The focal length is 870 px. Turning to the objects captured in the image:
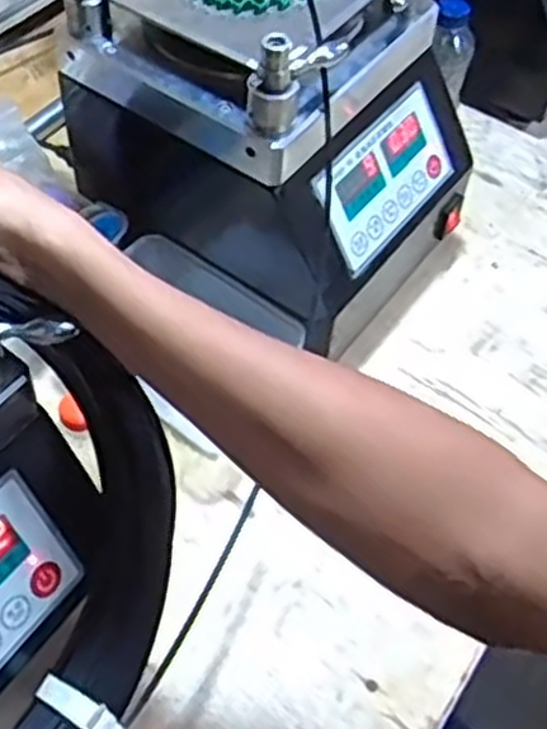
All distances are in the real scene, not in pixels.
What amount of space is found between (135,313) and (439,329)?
44.2 centimetres

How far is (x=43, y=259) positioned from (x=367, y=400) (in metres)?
0.164

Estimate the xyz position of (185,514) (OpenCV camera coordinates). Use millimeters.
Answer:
(-67, 108, 676)

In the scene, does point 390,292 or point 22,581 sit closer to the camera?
point 22,581

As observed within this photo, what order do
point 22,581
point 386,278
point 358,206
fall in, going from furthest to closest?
point 386,278, point 358,206, point 22,581

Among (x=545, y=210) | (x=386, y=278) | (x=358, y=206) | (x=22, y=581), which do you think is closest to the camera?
(x=22, y=581)

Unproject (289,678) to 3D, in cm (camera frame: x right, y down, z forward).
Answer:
(0.8, 20.3, 62.6)

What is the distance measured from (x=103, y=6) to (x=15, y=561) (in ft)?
1.291

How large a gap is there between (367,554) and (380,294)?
41.1cm

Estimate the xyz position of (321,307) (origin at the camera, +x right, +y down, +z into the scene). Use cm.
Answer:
(3.6, -4.5, 66.8)

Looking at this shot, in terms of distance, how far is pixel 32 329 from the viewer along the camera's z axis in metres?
0.433

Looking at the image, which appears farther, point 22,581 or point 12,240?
point 22,581

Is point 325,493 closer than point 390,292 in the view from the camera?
Yes

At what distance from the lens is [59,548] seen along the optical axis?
1.700ft

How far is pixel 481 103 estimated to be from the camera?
947 millimetres

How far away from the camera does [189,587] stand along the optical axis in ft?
2.083

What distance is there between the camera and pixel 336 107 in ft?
2.400

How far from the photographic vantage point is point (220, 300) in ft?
2.362

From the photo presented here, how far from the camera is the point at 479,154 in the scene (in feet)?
3.041

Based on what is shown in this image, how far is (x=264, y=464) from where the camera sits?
419 mm

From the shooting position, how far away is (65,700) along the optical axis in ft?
1.618

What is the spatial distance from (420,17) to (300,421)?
0.414 metres

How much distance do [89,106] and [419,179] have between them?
284 mm
